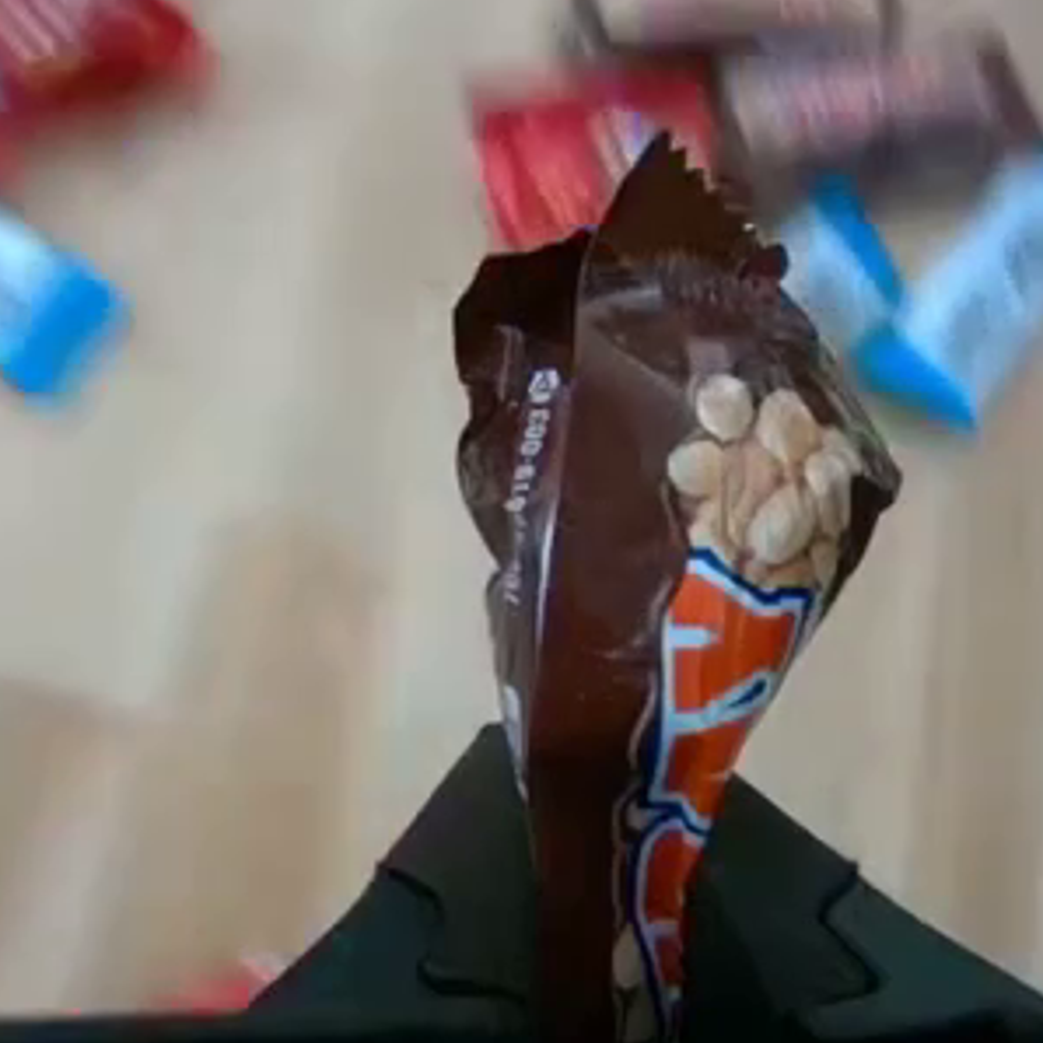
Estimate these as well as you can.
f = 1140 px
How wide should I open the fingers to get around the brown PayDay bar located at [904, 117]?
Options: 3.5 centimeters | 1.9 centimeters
3.5 centimeters
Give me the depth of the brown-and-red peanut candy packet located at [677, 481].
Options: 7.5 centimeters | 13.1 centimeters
7.5 centimeters
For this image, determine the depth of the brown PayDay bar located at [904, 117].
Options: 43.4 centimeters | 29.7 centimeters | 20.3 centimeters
29.7 centimeters
